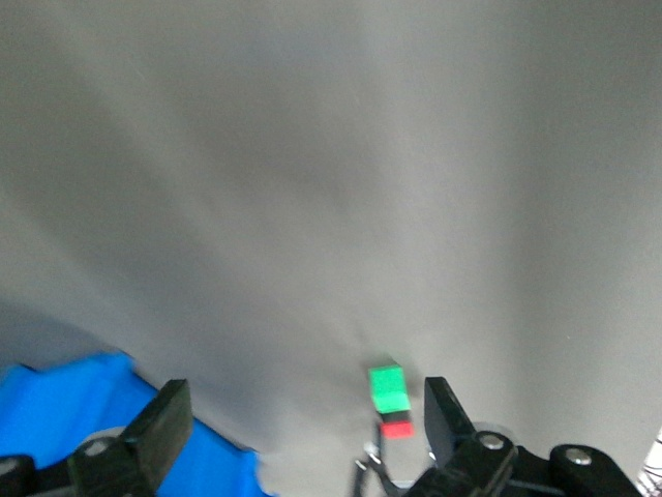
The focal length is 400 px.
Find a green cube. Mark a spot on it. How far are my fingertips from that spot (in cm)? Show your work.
Where the fingertips would meet: at (309, 404), depth ≈ 16.4 cm
Green cube: at (389, 396), depth ≈ 43.1 cm
Ahead = object depth − fingertip depth = 43.1 − 16.4 = 26.7 cm
Right of the fingertips ≈ 7.0 cm
Down from the fingertips ≈ 9.2 cm
Distance = √(ahead² + right² + down²) = √(26.7² + 7.0² + 9.2²) = 29.1 cm
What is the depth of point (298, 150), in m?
0.278
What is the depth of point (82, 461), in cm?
10.1
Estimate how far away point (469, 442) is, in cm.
10.7
